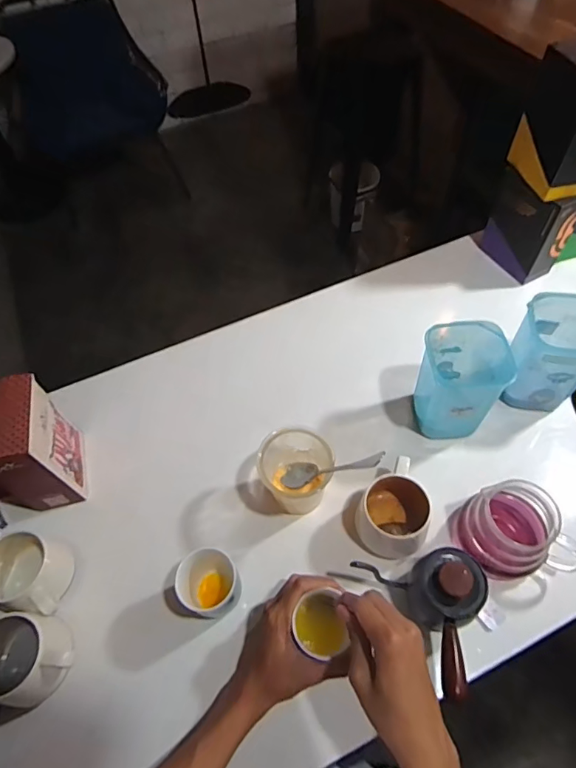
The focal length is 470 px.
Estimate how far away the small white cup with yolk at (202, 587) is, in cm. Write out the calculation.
Endpoints: (208, 547), (208, 619)
Physical size ≈ 8.2 cm
Size in the image = 619 - 547 = 72 px
Depth = focal length · physical size / size in the image = 470 · 8.2 / 72 = 53.5 cm
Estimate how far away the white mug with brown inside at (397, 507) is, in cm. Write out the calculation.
Endpoints: (398, 456), (398, 559)
Physical size ≈ 12.6 cm
Size in the image = 559 - 456 = 103 px
Depth = focal length · physical size / size in the image = 470 · 12.6 / 103 = 57.5 cm
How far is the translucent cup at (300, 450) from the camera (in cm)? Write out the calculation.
Endpoints: (295, 428), (295, 515)
Physical size ≈ 11.0 cm
Size in the image = 515 - 428 = 87 px
Depth = focal length · physical size / size in the image = 470 · 11.0 / 87 = 59.4 cm
